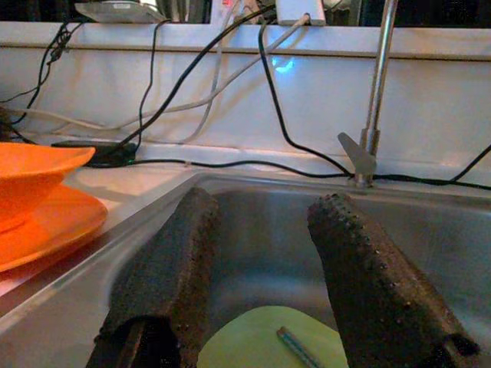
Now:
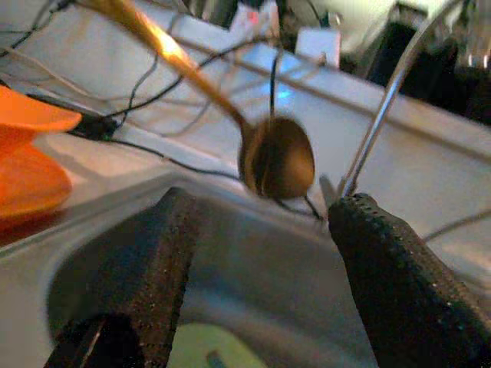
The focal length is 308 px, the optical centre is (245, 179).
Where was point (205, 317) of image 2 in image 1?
[267, 299]
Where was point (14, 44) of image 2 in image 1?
[29, 103]
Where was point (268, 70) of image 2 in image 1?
[257, 47]
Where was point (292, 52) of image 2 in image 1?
[275, 22]
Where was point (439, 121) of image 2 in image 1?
[447, 40]
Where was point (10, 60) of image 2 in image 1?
[29, 119]
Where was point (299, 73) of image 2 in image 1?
[288, 41]
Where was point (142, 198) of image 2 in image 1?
[174, 205]
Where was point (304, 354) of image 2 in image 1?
hidden
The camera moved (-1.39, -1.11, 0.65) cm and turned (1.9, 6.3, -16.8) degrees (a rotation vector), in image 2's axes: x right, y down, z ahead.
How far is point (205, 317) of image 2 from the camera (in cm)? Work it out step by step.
Match in image 1: (267, 299)
Lens distortion: small
Without the rotation = (267, 299) rotated by (-1.9, -6.3, 16.8) degrees = (196, 308)
Shift in x = 196 - 205 = -9 px, too small to triangulate
Depth by eye ≈ 43.6 cm
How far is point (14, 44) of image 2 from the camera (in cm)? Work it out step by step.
Match in image 1: (29, 103)
Lens distortion: small
Without the rotation = (29, 103) rotated by (-1.9, -6.3, 16.8) degrees = (11, 39)
Shift in y = 39 - 44 = -5 px, too small to triangulate
Depth by eye ≈ 55.9 cm
